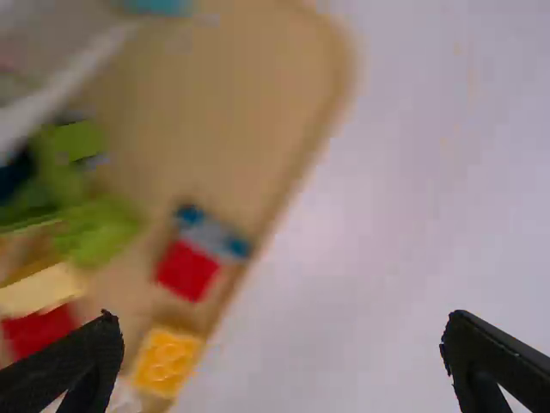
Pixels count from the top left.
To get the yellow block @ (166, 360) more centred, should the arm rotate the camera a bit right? No.
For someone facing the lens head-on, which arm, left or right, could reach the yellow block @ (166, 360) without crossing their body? Right.
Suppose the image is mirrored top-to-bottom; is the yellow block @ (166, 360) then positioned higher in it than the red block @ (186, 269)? Yes.
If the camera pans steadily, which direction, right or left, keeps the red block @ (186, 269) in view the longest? Left.
